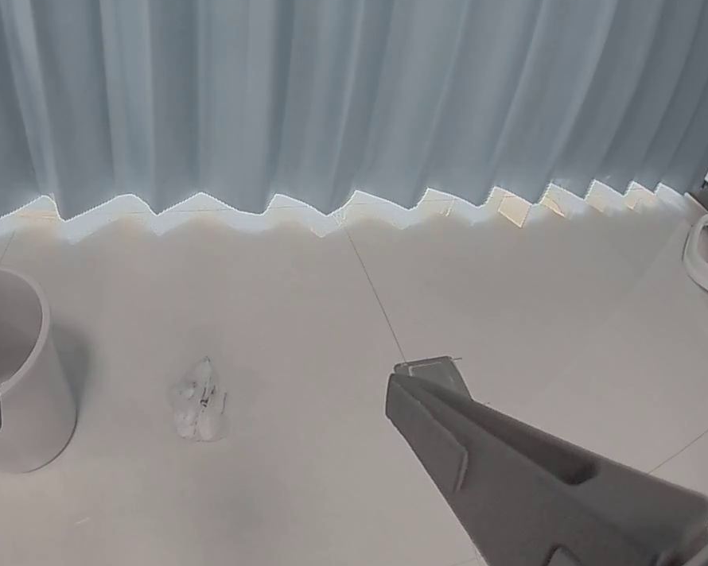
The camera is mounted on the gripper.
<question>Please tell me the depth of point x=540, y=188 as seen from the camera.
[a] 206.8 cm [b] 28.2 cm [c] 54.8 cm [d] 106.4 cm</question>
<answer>[d] 106.4 cm</answer>
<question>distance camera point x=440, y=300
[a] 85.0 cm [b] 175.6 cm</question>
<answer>[a] 85.0 cm</answer>
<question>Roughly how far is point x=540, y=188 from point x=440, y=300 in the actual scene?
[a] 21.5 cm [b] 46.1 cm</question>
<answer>[b] 46.1 cm</answer>
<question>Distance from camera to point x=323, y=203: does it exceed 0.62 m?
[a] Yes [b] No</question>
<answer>[a] Yes</answer>
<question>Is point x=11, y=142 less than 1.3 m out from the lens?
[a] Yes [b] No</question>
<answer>[a] Yes</answer>
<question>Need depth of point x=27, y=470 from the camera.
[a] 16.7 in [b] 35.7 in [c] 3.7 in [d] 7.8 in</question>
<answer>[a] 16.7 in</answer>
